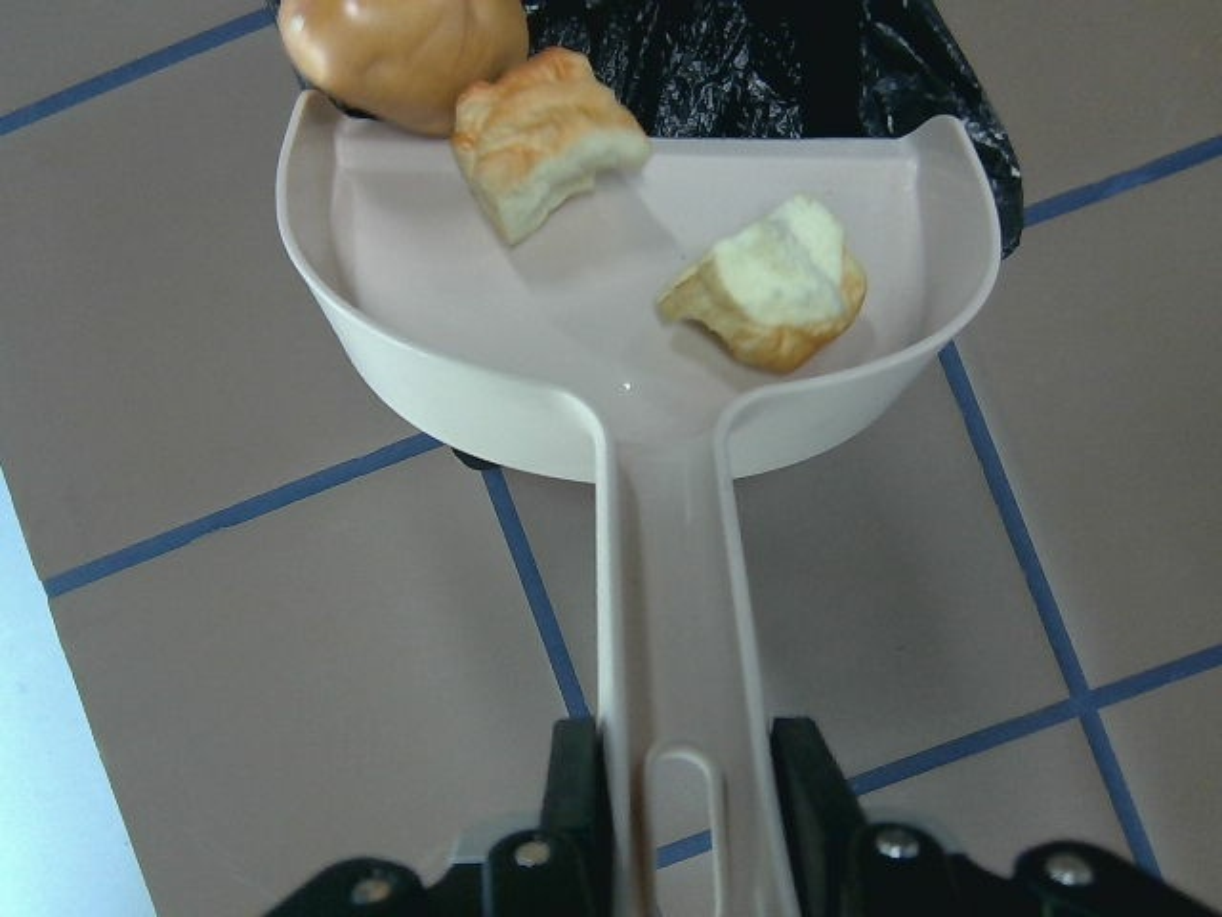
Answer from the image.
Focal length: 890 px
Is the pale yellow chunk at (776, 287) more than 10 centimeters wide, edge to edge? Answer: No.
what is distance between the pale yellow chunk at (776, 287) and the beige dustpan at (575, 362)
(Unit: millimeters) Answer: 63 millimeters.
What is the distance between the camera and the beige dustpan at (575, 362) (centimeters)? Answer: 26 centimeters.
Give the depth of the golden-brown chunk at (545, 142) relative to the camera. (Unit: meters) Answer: 0.27 meters.
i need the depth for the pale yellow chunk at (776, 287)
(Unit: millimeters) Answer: 258 millimeters.
